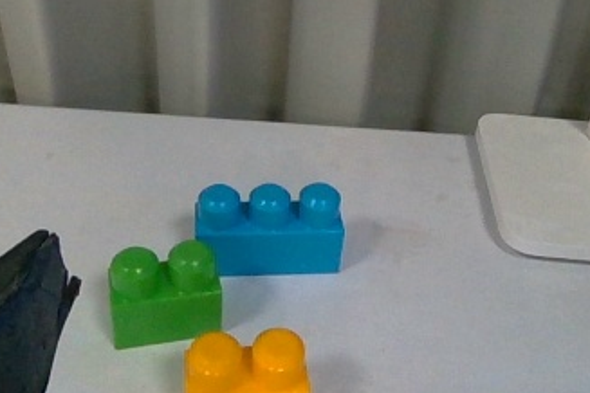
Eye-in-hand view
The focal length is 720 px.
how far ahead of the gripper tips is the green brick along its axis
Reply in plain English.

In the gripper's forward direction, the gap from the tips to the green brick measures 231 millimetres.

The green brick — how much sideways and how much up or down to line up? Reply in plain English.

To center the green brick on the tool axis, the gripper moves 80 millimetres left and 227 millimetres down.

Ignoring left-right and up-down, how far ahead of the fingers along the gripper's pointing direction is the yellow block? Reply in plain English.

The fingertips would draw even with the yellow block after a forward move of 171 millimetres.

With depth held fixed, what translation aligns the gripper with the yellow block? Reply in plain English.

The end effector points straight at the yellow block after shifting 30 millimetres left and 234 millimetres down.

